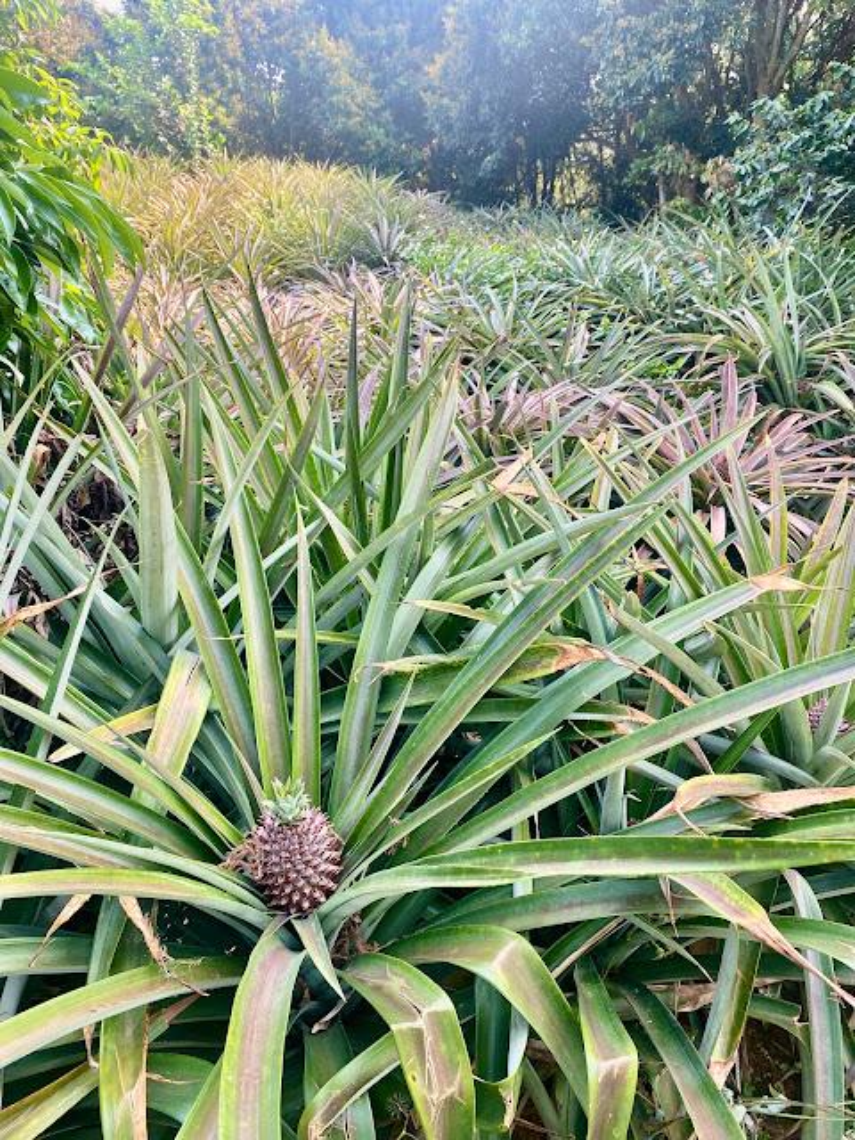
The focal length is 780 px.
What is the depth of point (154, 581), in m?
0.896
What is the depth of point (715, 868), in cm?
59.4
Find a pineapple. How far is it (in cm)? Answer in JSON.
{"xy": [291, 852], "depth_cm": 67.7}
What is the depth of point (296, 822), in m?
0.683
